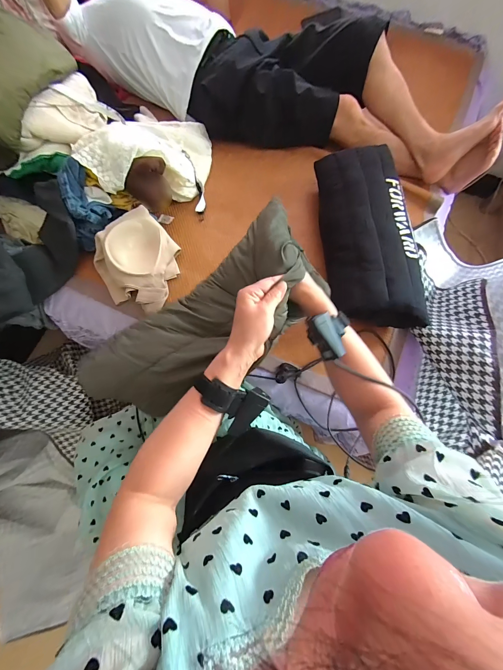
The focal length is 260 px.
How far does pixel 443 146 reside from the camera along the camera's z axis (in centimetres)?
71.6

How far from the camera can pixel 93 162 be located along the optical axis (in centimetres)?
60.9

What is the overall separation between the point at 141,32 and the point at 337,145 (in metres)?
0.65

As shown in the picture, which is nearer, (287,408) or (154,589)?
(154,589)

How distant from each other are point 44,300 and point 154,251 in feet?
1.06

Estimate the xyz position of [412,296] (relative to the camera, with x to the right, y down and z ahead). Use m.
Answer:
(0.352, -0.084, 0.577)

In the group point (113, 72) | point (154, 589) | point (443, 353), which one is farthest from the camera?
point (113, 72)

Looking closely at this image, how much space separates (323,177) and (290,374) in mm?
524

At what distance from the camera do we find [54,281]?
0.68 metres

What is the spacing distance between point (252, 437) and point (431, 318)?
0.56m

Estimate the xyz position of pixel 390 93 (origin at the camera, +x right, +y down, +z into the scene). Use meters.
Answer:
(0.378, -0.657, 0.720)

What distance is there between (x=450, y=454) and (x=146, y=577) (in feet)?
1.01

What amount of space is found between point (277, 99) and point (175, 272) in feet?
1.78

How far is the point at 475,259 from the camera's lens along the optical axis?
1265 millimetres

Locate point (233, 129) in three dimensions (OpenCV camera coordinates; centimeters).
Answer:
(-5.5, -62.4, 80.3)

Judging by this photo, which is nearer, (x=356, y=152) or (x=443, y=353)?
(x=443, y=353)

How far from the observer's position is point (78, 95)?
66.6 cm

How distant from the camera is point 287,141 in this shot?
2.637 feet

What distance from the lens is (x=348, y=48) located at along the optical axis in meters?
0.72

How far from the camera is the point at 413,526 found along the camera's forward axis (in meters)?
0.22

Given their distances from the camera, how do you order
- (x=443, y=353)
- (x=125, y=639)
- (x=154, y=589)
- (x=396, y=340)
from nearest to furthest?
(x=125, y=639) < (x=154, y=589) < (x=443, y=353) < (x=396, y=340)

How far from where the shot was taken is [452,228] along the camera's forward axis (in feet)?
4.69

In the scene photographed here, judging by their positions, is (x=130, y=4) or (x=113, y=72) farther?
(x=113, y=72)
